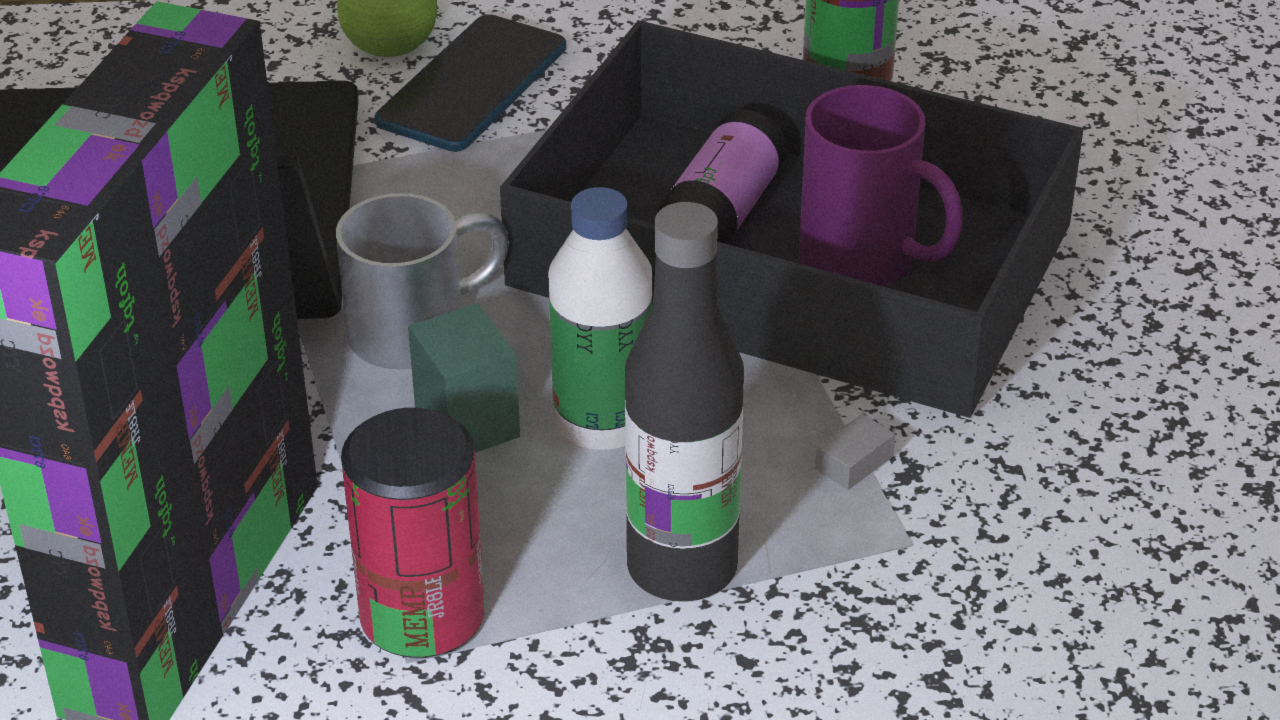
[INFO] camera depth of the spot at (403, 545): 3.9 ft.
[INFO] closer to viewer the spot at (319, 389) vs the can at (414, 531): The can at (414, 531).
[INFO] distance camera to the block at (467, 374): 4.4 ft.
[INFO] the bottle at (595, 319) depth from viewpoint: 4.3 ft.
[INFO] straight-line distance the can at (414, 531) to the block at (467, 374): 0.5 ft.
[INFO] distance camera to the spot at (1, 533): 4.3 ft.
[INFO] range to the spot at (637, 326): 4.3 ft.
[INFO] the spot at (473, 357) observed depth: 4.4 ft.
